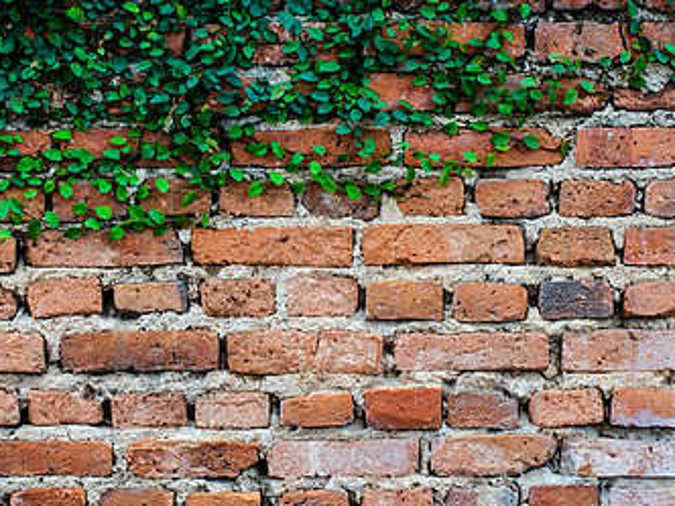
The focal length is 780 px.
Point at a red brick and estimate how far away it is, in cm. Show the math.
Pixel: (275, 246)
Edges: (192, 246), (352, 246)
Apparent size = 352 − 192 = 160 px
Actual size ≈ 22.0 cm
Distance = focal length × actual size / apparent size = 780 × 22.0 / 160 = 107.2 cm
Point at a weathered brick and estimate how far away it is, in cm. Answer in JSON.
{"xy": [31, 458], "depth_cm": 107.8}
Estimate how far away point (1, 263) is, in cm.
107.6
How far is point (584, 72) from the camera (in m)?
1.066
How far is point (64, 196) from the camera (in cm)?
106.2
